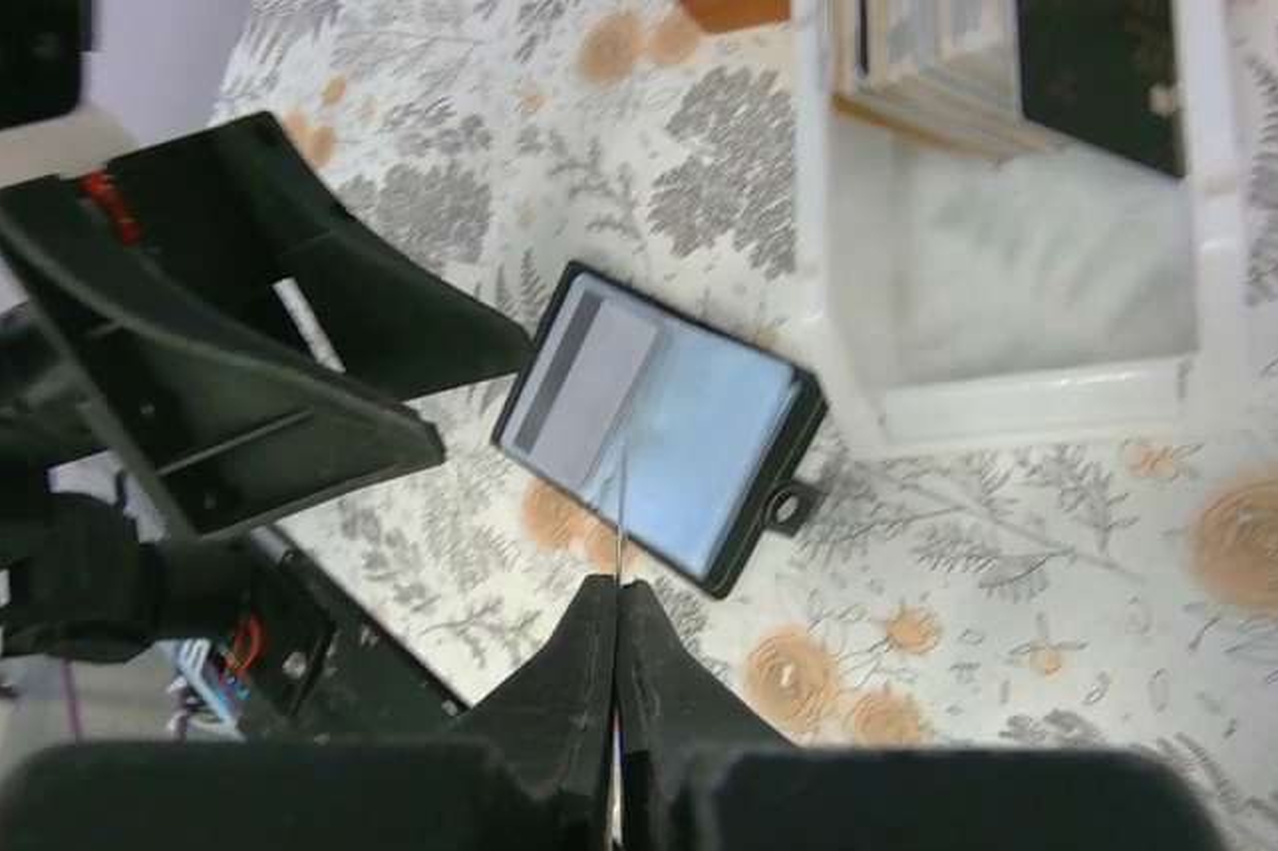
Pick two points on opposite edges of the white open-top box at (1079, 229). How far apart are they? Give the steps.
True size: about 12.1 cm
Endpoints: (799, 229), (1243, 229)
Size in pixels = 1243 - 799 = 444 px
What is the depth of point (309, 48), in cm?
59.5
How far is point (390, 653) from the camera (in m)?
0.485
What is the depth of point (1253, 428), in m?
0.273
